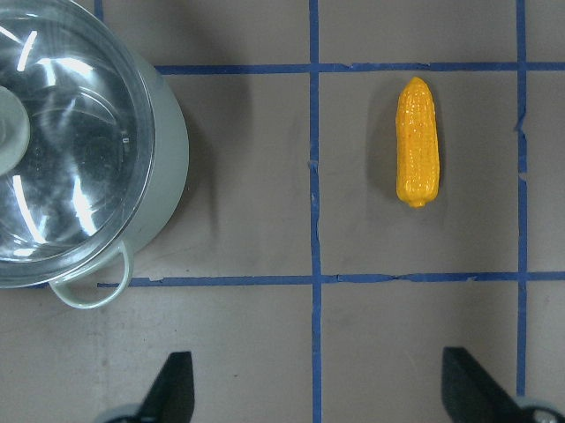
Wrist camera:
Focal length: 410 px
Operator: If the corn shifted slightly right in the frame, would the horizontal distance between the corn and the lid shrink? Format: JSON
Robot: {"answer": "no"}
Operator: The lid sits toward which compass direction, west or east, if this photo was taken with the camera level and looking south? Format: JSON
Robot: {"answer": "east"}
